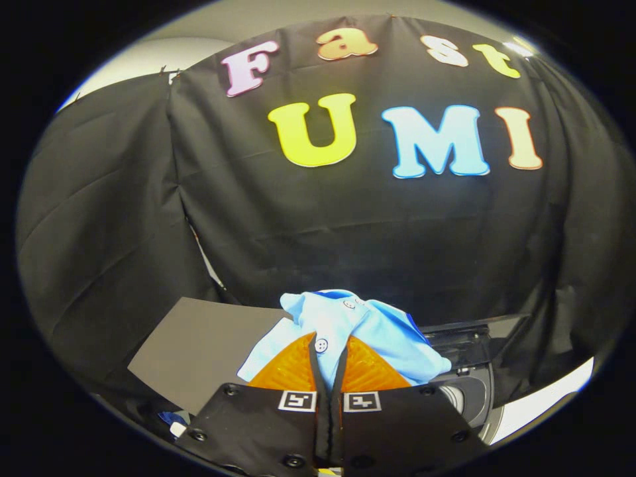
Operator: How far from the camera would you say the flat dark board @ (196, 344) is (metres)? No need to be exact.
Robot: 0.34
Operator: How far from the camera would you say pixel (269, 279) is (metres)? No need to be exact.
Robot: 1.02
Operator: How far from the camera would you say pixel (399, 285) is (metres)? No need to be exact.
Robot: 0.90
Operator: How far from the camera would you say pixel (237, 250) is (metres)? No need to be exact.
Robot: 0.96
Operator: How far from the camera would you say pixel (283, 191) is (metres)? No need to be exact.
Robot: 0.84
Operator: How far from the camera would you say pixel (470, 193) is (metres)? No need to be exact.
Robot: 0.62
